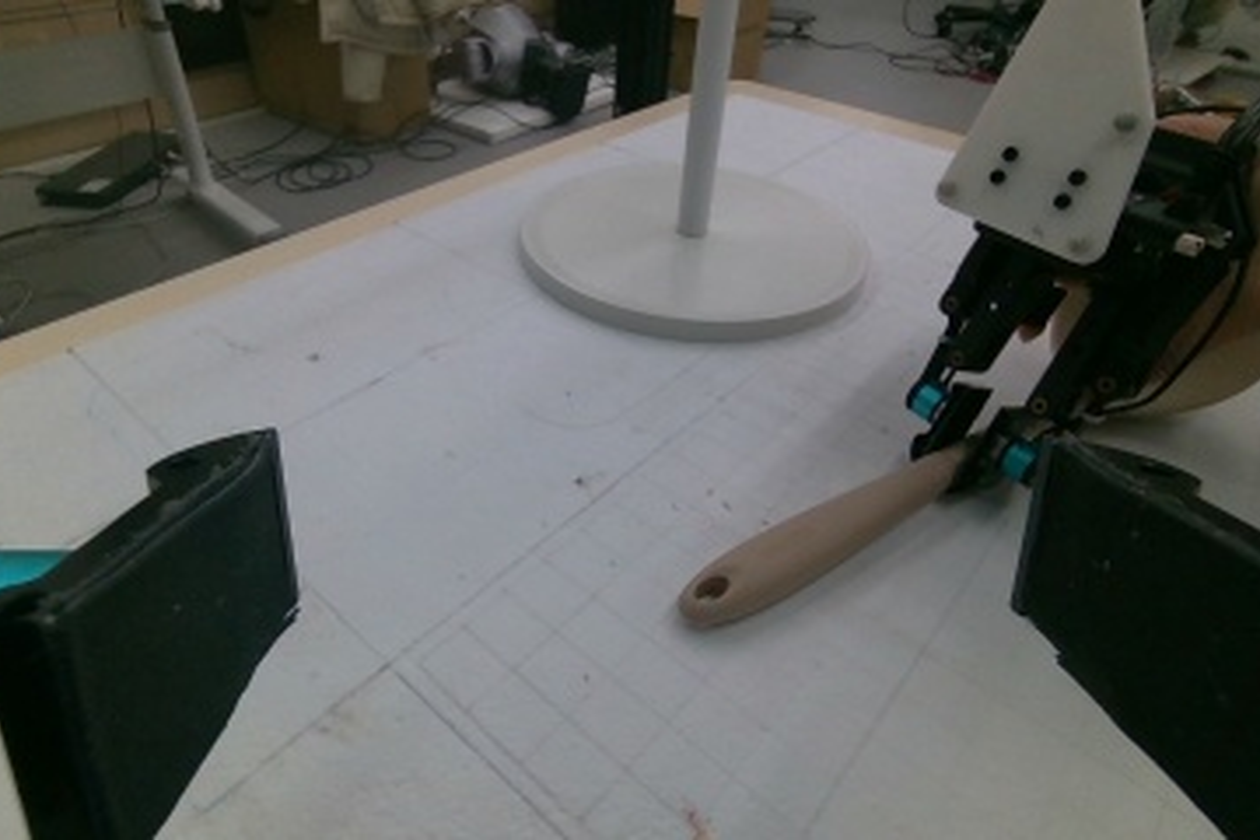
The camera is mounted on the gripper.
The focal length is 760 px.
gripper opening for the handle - 0.022m
